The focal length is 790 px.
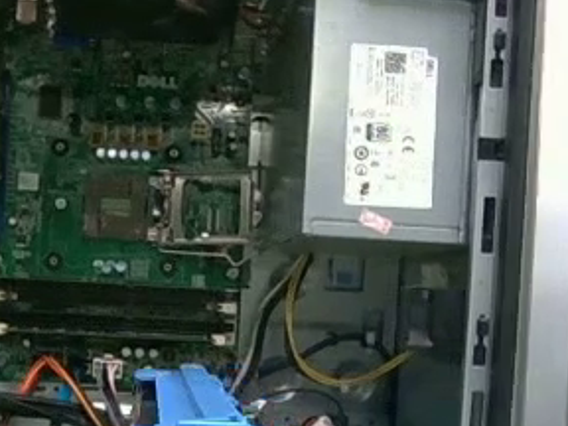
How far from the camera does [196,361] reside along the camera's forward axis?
1.657 feet

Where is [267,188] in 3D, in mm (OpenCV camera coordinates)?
(-11, -15, 498)

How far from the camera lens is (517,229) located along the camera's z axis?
0.391 metres

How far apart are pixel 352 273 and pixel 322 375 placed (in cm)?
8.8

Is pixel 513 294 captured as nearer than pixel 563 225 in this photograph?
Yes

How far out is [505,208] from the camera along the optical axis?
15.44 inches

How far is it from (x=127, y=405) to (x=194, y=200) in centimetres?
14.1

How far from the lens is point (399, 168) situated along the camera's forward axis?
398mm

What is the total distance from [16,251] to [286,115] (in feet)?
0.637

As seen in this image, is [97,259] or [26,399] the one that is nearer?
[26,399]

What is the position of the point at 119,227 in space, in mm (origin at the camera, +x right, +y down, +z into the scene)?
(-107, 9, 506)

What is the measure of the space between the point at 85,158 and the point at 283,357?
186 mm

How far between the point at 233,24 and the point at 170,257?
15.0 centimetres

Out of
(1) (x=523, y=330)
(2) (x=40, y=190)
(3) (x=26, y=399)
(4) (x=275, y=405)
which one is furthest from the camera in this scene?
(1) (x=523, y=330)

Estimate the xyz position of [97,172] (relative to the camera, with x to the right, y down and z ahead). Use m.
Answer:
(-0.122, -0.027, 0.509)

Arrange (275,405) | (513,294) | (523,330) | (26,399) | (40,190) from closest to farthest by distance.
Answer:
(513,294), (26,399), (275,405), (40,190), (523,330)

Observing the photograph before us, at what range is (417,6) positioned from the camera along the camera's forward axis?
1.342 ft

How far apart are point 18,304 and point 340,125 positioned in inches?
9.17

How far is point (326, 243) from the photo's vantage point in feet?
1.417

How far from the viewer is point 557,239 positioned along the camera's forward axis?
23.01 inches

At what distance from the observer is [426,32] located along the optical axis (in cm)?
40.8

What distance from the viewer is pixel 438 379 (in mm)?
426

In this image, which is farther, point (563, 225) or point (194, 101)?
point (563, 225)
